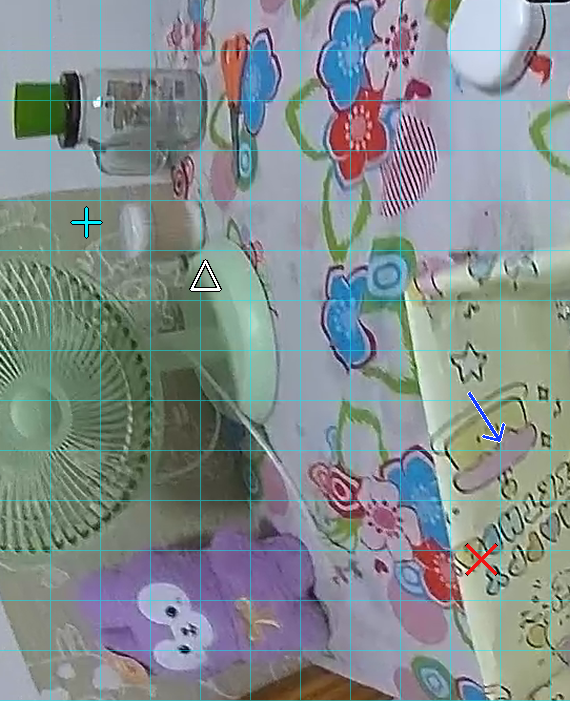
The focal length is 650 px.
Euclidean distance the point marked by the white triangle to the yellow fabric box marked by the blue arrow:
0.412 m
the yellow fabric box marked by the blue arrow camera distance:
0.231 m
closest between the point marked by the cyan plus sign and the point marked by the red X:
the point marked by the red X
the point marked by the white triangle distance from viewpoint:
0.599 m
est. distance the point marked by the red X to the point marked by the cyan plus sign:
0.569 m
